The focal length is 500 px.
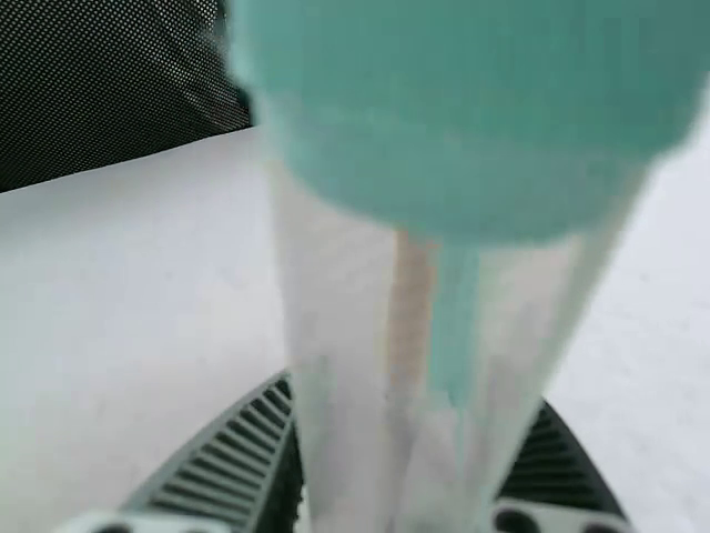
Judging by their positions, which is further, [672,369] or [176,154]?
[176,154]

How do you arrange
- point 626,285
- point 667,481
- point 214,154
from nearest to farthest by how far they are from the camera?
point 667,481 < point 626,285 < point 214,154

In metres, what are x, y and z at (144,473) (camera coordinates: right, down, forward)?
(-0.102, 0.099, 0.243)

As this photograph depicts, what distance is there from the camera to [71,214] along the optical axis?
40.3cm

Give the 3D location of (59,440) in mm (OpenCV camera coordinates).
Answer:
(-153, 88, 260)

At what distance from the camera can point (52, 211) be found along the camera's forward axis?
16.12 inches

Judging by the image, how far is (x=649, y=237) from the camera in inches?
13.26

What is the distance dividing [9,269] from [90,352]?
0.12 m

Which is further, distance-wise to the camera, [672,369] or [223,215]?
[223,215]

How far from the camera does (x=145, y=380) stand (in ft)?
0.93

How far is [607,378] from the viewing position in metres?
0.26

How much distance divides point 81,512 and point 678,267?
35.8cm

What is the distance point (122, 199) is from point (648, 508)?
408mm

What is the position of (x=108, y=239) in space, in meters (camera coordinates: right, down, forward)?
(-0.185, -0.022, 0.377)

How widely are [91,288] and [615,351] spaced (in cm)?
32.8

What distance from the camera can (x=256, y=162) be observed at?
0.44 metres

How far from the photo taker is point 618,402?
9.93 inches

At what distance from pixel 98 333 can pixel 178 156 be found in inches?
8.10

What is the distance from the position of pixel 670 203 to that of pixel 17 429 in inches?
17.16

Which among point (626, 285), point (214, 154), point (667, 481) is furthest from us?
point (214, 154)

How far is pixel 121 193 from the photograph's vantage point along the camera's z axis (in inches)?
16.56

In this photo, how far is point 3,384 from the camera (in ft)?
0.94

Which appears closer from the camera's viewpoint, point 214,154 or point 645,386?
point 645,386
